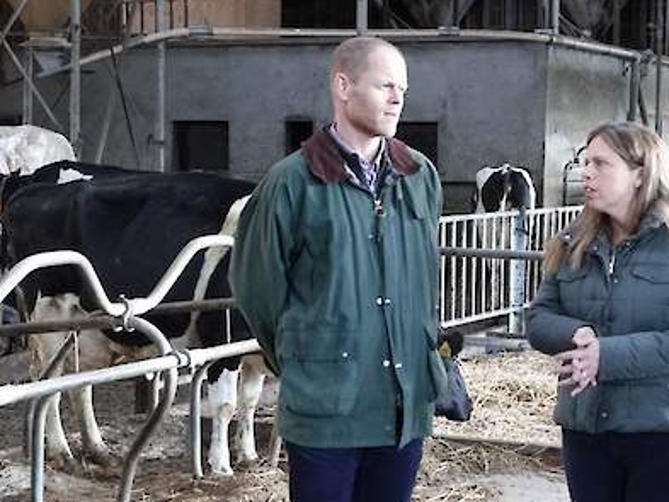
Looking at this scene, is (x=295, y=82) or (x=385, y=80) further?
(x=295, y=82)

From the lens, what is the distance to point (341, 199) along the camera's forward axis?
3659 mm

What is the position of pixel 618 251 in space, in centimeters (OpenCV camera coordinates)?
(73, 0, 367)

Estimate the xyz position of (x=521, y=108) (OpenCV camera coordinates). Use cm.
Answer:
(242, -185, 1852)

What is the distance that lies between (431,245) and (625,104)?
1855 centimetres

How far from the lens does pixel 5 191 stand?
32.8 ft

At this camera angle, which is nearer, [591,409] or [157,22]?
[591,409]

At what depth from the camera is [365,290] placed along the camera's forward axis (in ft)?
12.0

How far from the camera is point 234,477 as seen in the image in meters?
6.95

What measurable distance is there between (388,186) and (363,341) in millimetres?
424

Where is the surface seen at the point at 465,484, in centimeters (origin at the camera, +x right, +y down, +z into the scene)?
(61, 108, 665)

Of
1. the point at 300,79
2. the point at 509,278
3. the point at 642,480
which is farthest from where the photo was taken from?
the point at 300,79

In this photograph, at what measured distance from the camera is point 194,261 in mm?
7686

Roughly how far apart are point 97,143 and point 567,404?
1824cm

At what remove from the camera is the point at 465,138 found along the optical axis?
18960 mm

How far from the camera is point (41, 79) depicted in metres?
22.7

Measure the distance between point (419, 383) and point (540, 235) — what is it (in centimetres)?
951

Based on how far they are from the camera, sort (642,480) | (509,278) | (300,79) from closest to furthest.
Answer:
(642,480) < (509,278) < (300,79)

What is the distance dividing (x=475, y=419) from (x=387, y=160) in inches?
182

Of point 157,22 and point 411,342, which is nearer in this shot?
point 411,342

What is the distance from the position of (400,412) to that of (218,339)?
4.09 m

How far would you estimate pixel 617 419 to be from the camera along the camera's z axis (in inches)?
137

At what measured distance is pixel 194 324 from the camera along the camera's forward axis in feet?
25.2
